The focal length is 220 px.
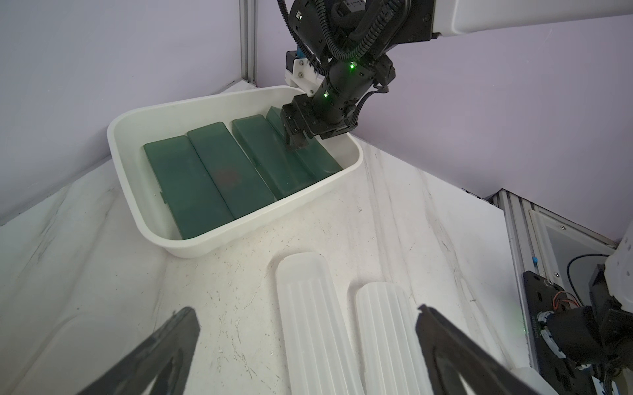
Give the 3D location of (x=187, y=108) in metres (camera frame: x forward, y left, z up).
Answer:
(0.381, 0.212, 0.139)

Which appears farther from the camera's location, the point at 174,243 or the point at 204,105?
the point at 204,105

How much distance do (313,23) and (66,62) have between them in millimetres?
329

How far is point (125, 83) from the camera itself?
14.55 inches

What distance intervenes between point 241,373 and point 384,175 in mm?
411

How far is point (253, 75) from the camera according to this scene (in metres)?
0.639

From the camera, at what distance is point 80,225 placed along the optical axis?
0.297 m

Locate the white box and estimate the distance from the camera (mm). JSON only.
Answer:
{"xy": [240, 224], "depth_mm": 274}

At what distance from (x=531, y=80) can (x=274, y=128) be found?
0.494 metres

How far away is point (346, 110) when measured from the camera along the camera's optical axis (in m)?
0.323

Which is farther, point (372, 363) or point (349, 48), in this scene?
point (372, 363)

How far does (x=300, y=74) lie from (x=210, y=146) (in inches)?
7.60

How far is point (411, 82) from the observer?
495mm

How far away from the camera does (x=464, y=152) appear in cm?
53.8

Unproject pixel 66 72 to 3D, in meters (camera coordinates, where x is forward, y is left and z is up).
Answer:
(0.297, 0.329, 0.154)

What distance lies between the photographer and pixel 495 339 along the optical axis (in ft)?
1.076

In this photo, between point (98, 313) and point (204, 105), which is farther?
point (204, 105)

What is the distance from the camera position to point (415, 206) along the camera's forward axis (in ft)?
1.499
